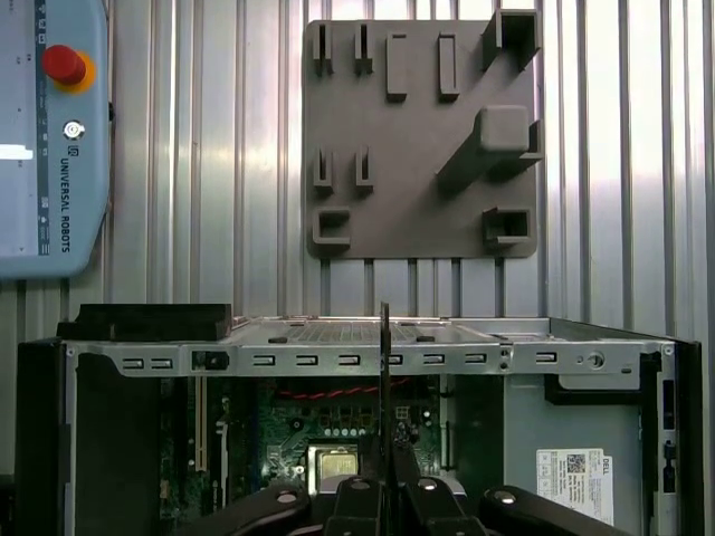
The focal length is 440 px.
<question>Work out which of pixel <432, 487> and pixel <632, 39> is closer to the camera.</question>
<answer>pixel <432, 487></answer>
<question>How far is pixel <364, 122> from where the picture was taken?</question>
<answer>around 39.7 centimeters</answer>
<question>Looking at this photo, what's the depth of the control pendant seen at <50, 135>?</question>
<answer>around 36.9 centimeters</answer>
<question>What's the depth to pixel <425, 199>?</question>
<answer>around 39.8 centimeters</answer>
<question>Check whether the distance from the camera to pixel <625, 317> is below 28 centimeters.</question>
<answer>no</answer>
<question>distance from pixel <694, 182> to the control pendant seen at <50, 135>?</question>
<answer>around 57.3 centimeters</answer>
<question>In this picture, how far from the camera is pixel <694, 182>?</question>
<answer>around 40.6 centimeters</answer>
